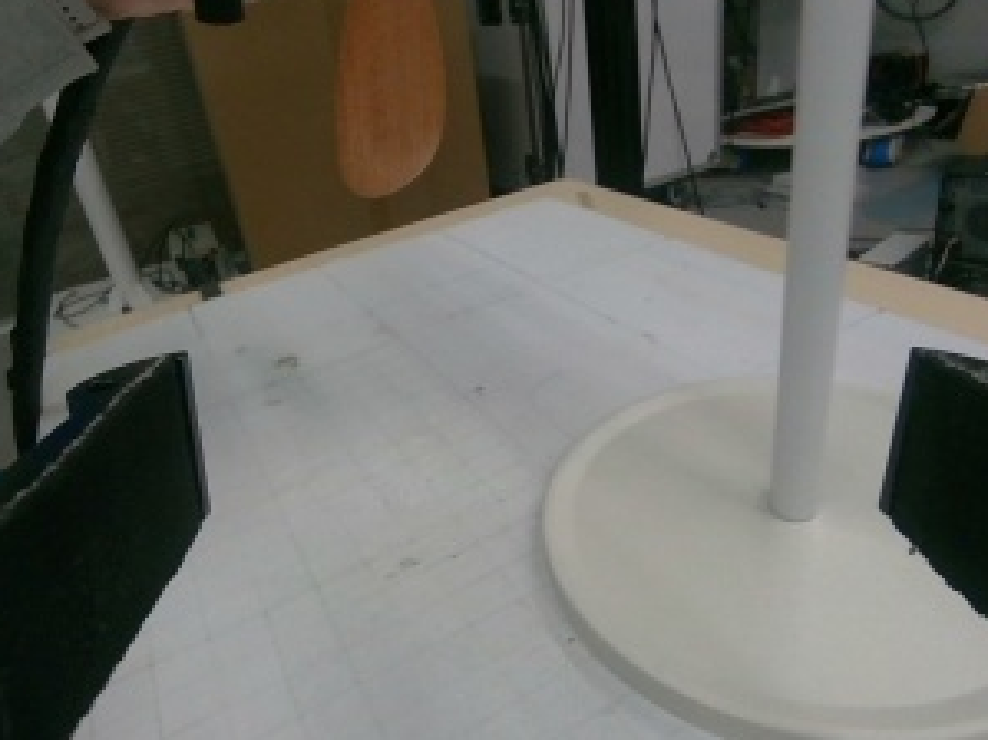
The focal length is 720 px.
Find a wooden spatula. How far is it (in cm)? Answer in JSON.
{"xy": [391, 90], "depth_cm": 29.7}
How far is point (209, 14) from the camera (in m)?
0.352
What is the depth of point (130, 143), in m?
2.826
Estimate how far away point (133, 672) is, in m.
0.291
